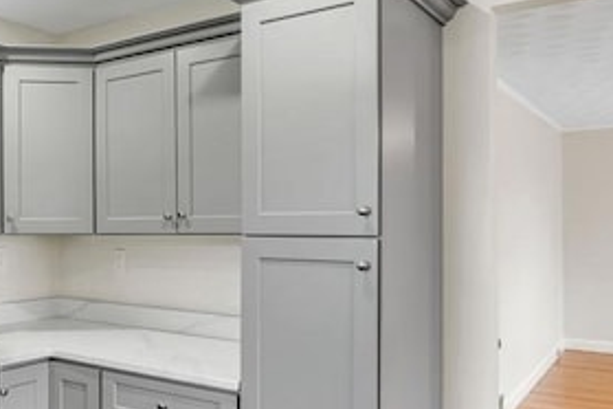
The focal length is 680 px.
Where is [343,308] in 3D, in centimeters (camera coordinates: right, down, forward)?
(10, 33, 216)

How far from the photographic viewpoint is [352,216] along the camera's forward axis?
215 centimetres

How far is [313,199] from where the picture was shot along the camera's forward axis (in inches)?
87.5

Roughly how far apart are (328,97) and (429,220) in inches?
25.0

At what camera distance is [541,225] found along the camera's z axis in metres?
7.25

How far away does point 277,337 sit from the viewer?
2262 mm

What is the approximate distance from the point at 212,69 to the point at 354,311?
123 cm

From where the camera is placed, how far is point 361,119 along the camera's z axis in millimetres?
2149

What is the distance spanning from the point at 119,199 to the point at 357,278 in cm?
139

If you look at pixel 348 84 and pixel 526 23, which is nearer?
pixel 348 84

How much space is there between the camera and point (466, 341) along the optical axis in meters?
2.65

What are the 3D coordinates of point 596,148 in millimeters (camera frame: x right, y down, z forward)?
(3118, -605, 8317)

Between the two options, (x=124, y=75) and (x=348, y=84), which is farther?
(x=124, y=75)

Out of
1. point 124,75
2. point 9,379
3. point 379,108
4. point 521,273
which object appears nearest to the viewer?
point 379,108

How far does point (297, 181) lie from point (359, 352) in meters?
0.57

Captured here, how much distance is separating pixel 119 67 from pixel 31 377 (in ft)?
4.74

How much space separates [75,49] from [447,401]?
222 cm

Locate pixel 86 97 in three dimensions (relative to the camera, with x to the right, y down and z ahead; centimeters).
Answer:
(-106, -51, 314)

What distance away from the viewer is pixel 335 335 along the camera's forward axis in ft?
7.13

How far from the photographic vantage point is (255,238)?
2320 millimetres

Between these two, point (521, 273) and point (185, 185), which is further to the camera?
point (521, 273)

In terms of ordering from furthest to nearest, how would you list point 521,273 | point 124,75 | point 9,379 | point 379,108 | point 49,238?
point 521,273, point 49,238, point 124,75, point 9,379, point 379,108

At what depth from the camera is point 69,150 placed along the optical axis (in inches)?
124
